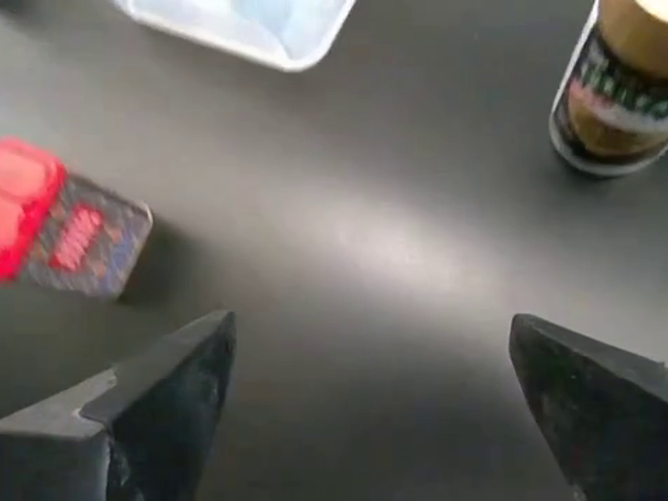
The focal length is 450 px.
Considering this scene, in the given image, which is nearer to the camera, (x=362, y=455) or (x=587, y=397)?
(x=587, y=397)

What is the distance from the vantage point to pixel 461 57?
0.881 ft

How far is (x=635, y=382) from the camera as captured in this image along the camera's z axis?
0.07m

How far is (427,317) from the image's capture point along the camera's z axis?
0.784 feet

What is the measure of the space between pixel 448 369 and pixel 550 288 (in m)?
0.07

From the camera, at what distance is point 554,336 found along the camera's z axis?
9.0cm

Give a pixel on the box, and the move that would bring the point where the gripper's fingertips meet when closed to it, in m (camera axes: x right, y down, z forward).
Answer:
(41, 221), offset (-0.154, -0.033, 0.108)

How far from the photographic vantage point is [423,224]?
0.25 m

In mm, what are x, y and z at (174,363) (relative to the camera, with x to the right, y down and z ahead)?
(-27, 19, 76)

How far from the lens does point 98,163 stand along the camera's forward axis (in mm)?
310

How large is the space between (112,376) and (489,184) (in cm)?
22.2

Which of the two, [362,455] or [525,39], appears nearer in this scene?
[362,455]

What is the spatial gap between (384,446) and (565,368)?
0.17 metres

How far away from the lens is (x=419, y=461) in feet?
0.73

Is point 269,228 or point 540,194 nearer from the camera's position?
point 540,194

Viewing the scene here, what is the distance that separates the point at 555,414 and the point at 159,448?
0.07 m

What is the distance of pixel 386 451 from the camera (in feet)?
0.75

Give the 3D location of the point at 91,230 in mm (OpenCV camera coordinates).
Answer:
(-136, -11, 248)
